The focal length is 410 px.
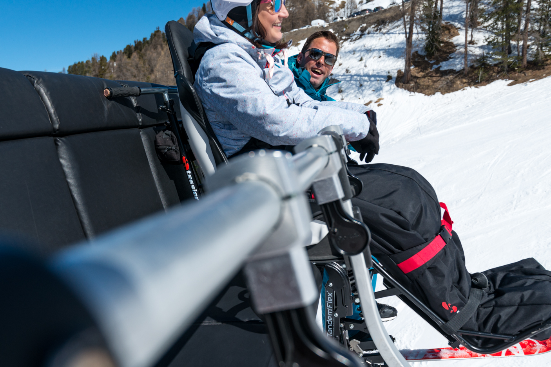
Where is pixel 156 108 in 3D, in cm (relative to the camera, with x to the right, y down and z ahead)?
(-89, -55, 305)

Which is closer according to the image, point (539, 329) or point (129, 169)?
point (539, 329)

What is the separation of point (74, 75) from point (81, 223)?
985mm

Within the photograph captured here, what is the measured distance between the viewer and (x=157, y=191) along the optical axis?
2766 mm

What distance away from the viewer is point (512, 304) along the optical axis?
192 centimetres

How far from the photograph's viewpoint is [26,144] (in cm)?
182

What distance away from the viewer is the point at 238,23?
2.03 meters

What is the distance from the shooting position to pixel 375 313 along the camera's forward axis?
1.39 m

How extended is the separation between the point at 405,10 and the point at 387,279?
679 inches

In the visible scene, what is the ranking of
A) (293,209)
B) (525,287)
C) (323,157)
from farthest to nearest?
(525,287) > (323,157) > (293,209)

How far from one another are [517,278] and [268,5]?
1.81 m

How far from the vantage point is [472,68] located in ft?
47.0

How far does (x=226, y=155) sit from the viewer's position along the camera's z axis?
2.01 metres

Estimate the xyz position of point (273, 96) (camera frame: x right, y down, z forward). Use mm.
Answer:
(-10, -378, 1838)

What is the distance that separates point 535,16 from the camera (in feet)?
52.1

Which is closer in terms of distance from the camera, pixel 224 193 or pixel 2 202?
pixel 224 193

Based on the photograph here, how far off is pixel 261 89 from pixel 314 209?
1.86 feet

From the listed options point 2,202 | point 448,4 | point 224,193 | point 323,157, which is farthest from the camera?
point 448,4

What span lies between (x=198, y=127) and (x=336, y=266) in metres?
0.89

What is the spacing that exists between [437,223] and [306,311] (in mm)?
1520

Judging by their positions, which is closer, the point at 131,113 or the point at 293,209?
the point at 293,209

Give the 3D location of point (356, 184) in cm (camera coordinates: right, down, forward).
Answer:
(28, 1, 148)

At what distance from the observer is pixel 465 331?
1.83m
